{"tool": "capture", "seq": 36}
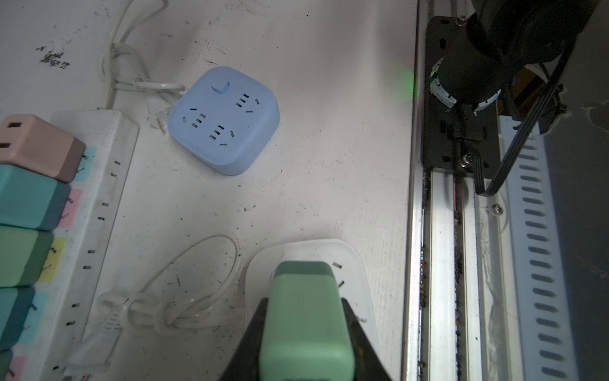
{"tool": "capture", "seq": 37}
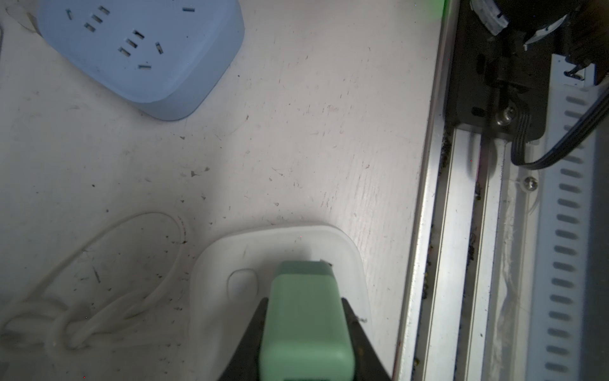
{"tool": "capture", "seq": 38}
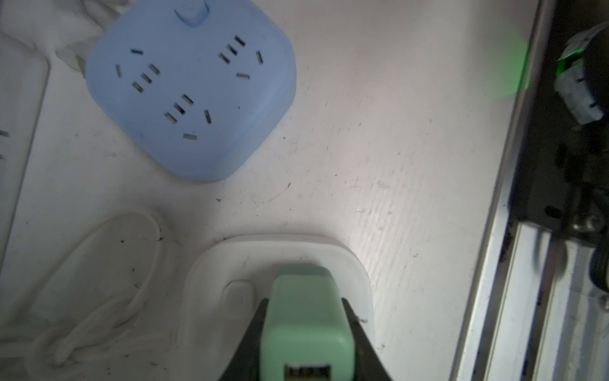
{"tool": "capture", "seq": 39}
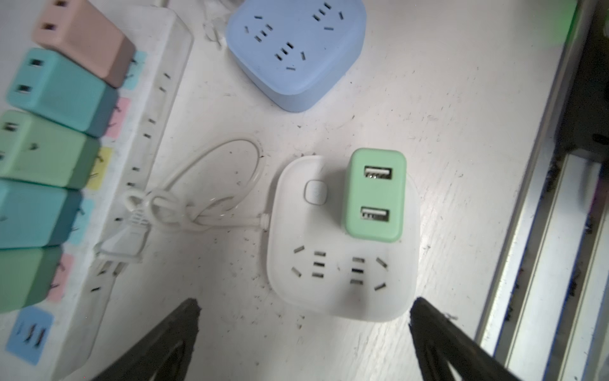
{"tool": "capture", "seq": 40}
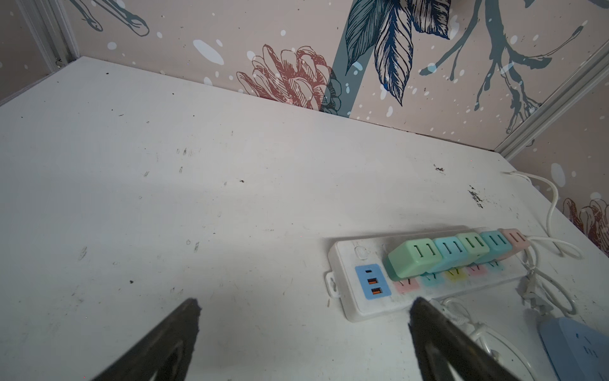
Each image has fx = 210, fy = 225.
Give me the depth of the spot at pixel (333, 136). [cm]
In camera coordinates, the spot at pixel (333, 136) has a depth of 47.6 cm.
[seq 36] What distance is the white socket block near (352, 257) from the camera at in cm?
Along the camera's viewing axis, the white socket block near (352, 257) is 17.6 cm out.
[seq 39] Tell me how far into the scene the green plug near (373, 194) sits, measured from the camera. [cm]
The camera sees the green plug near (373, 194) at a depth of 9.8 cm.
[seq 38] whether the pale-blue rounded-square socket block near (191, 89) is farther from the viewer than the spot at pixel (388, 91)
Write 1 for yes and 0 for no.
0
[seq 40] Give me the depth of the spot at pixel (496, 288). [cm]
Seen from the camera, the spot at pixel (496, 288) lies at a depth of 32.1 cm.
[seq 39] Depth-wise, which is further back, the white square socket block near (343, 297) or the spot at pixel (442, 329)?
Of the white square socket block near (343, 297) and the spot at pixel (442, 329), the one farther from the camera is the white square socket block near (343, 297).
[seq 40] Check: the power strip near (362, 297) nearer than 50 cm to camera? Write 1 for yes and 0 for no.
1
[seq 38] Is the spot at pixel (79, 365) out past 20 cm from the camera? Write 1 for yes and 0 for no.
0
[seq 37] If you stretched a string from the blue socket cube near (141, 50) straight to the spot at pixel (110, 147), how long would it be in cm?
A string stretched from the blue socket cube near (141, 50) to the spot at pixel (110, 147) would measure 6.7 cm.
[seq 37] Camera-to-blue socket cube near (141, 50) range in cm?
The distance between the lens and the blue socket cube near (141, 50) is 12.5 cm.
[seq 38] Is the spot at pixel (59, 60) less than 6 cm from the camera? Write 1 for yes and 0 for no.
0
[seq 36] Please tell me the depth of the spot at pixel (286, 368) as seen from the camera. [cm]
Measured from the camera, the spot at pixel (286, 368) is 5.6 cm away.
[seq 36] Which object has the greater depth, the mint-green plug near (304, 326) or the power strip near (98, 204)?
Of the mint-green plug near (304, 326) and the power strip near (98, 204), the camera is farther from the power strip.
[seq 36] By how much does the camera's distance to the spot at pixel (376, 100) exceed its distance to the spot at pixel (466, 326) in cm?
The range offset of the spot at pixel (376, 100) beyond the spot at pixel (466, 326) is 7.0 cm.
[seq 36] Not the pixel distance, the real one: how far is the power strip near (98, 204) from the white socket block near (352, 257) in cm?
The real-world distance between the power strip near (98, 204) and the white socket block near (352, 257) is approximately 24.3 cm.
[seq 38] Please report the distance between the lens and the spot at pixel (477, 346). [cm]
The spot at pixel (477, 346) appears at a camera distance of 12.5 cm.
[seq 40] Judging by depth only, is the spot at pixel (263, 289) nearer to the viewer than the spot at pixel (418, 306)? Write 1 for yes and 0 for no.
0
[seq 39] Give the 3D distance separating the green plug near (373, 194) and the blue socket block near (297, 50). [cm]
The green plug near (373, 194) and the blue socket block near (297, 50) sit about 12.8 cm from each other.
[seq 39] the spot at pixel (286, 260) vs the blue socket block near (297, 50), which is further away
Given the spot at pixel (286, 260) and the blue socket block near (297, 50), the farther one from the lens is the blue socket block near (297, 50).
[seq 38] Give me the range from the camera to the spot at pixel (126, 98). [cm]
The range from the camera to the spot at pixel (126, 98) is 9.7 cm.
